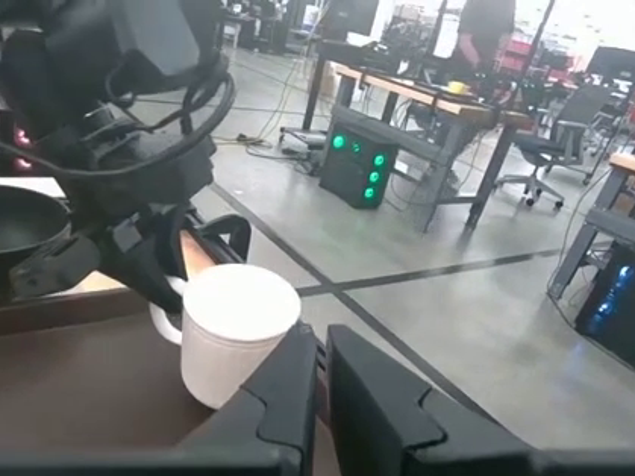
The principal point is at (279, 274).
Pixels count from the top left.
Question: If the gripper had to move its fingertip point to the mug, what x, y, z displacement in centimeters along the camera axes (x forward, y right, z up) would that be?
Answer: (23.3, -4.0, -3.1)

